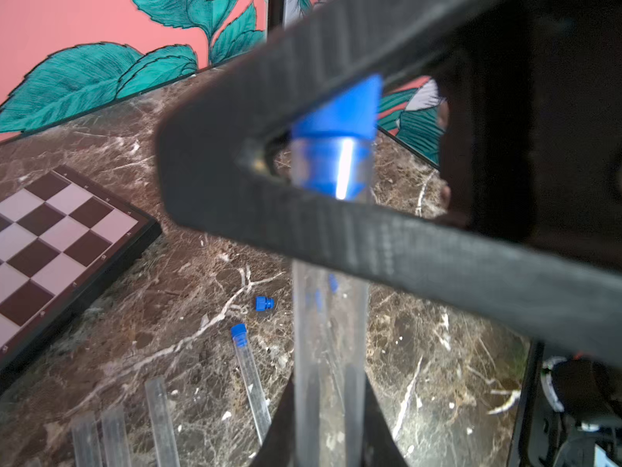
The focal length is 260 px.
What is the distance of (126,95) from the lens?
0.490 meters

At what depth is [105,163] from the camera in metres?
0.383

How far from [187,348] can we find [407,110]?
0.570 m

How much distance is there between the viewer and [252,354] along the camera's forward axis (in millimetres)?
288

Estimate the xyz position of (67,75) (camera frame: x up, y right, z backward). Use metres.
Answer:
(0.228, -0.373, -0.412)

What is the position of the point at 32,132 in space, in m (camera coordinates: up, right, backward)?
(0.140, -0.407, -0.397)

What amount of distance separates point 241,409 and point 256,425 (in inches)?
0.80

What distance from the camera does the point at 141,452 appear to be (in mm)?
240

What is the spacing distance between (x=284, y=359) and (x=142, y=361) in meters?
0.142

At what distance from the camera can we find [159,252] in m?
0.332

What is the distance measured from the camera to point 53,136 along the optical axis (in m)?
0.390

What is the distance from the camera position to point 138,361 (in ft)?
0.894

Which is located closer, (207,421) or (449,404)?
(207,421)

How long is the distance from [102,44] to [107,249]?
0.343m

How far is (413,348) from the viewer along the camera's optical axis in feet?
1.059

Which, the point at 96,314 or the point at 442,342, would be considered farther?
the point at 442,342

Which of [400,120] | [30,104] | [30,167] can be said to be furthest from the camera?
[400,120]

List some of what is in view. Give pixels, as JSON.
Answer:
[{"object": "blue stopper", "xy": [337, 109]}, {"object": "clear test tube", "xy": [329, 323]}]
